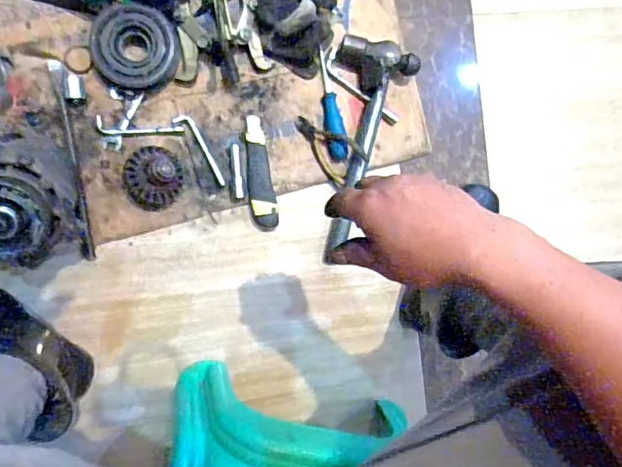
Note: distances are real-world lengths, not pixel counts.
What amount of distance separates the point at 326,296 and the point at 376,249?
42.7 centimetres

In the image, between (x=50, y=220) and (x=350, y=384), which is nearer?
(x=50, y=220)

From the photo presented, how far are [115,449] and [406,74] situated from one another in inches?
27.21

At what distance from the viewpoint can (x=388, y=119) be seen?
2.528ft

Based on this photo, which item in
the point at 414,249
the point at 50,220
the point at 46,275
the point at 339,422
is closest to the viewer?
the point at 414,249

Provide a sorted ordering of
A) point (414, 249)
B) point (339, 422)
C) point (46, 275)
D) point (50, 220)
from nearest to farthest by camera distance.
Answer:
point (414, 249), point (50, 220), point (46, 275), point (339, 422)

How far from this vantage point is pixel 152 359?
0.732 m

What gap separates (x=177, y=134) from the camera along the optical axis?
0.714m

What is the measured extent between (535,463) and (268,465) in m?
0.303

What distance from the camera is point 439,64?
0.786m

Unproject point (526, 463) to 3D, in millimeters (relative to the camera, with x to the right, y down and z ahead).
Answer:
(165, 176, 386)

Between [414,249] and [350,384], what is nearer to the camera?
[414,249]

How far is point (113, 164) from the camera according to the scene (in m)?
0.707

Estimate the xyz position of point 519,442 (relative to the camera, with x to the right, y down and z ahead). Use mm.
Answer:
(162, 162, 391)

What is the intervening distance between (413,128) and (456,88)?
9.4 centimetres

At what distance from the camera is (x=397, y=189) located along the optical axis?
0.347m

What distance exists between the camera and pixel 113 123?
2.311ft

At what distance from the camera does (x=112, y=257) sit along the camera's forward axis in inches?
28.11

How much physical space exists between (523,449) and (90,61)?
0.688 m

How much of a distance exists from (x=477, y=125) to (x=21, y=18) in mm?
673

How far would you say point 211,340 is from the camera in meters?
0.745

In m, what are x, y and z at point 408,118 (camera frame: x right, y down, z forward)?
(0.151, -0.179, 0.781)

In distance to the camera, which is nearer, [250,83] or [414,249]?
[414,249]
